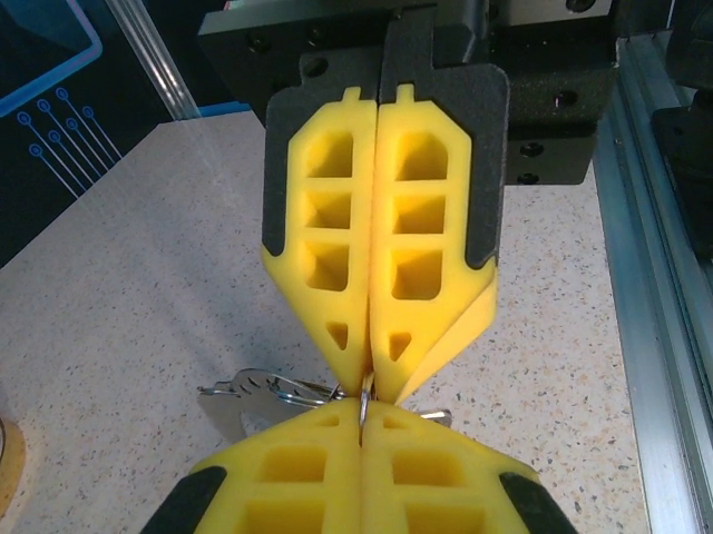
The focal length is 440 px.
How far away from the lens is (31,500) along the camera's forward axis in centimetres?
30.7

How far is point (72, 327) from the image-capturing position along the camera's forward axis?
1.428 feet

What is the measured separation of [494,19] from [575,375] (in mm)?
234

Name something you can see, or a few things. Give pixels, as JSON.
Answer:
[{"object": "thin keyring", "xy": [364, 395]}]

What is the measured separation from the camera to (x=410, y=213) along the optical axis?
0.295 feet

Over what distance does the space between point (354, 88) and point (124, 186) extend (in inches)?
25.91

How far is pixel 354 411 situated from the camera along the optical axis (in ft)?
0.28

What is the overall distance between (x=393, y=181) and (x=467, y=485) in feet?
0.18

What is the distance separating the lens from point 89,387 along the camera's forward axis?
0.37 meters

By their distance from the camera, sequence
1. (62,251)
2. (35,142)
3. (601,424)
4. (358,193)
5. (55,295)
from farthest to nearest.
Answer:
(35,142) > (62,251) > (55,295) > (601,424) > (358,193)

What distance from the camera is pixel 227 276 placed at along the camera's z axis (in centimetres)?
43.0

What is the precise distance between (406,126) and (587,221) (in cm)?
32.3

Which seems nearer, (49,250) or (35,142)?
(49,250)

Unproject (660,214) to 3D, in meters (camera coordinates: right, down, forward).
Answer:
(0.245, -0.042, 0.346)

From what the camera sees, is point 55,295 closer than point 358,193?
No

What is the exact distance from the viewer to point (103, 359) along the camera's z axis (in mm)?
390

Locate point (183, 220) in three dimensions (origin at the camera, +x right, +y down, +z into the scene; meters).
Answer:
(-0.212, -0.056, 0.529)

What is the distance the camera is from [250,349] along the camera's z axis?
353 millimetres
